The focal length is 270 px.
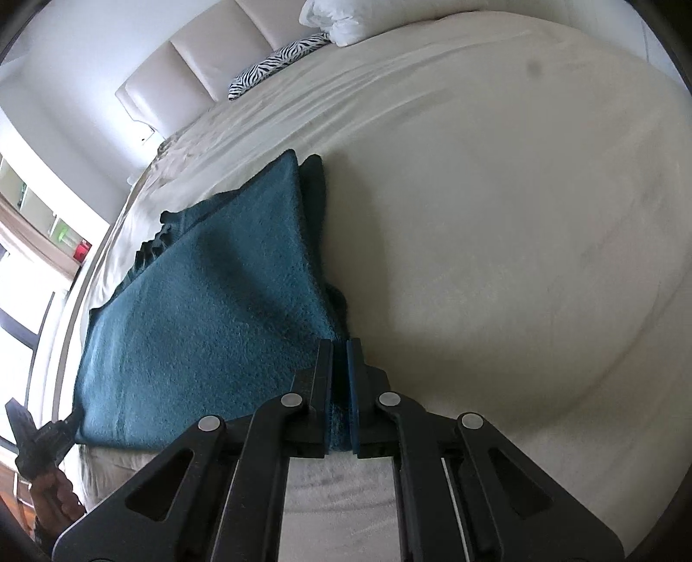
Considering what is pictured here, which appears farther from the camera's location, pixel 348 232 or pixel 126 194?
pixel 126 194

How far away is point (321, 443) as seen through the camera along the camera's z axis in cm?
6.7

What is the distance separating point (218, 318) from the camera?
0.637ft

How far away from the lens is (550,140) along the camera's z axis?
0.162 metres

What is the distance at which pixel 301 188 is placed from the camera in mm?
233

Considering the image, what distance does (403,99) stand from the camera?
28.7cm

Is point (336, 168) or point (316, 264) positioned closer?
point (316, 264)

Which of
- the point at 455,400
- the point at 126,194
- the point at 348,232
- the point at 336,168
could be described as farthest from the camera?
the point at 126,194

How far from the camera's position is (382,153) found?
0.773 ft

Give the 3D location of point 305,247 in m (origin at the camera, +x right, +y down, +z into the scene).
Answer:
(-0.024, -0.024, 0.188)

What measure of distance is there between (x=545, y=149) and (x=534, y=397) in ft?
0.656

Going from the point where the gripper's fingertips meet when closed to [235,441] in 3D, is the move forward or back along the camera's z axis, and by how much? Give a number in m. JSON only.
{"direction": "back", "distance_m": 0.063}

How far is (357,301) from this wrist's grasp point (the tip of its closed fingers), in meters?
0.045

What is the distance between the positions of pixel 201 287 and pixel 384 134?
238 millimetres

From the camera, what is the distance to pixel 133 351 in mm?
240

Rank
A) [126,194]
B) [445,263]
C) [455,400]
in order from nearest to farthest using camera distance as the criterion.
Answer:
[455,400] → [445,263] → [126,194]

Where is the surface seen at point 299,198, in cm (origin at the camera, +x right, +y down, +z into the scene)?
(-3.4, -6.9, 21.6)

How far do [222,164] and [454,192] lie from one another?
0.456 meters

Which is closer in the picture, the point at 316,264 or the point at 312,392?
the point at 312,392

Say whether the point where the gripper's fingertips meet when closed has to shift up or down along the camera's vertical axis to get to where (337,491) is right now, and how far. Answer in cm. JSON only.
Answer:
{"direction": "down", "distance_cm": 7.9}

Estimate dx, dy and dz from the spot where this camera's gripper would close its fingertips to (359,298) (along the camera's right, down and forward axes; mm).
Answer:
(11, -26, 38)

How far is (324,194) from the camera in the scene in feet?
0.744

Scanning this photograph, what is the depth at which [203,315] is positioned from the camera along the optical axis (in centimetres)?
20.4

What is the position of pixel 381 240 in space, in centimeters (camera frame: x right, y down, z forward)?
(2.8, -2.8, 18.4)

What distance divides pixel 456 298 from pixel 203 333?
18.8 cm

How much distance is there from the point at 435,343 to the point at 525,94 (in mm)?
309

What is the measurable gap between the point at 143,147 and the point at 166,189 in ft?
4.971
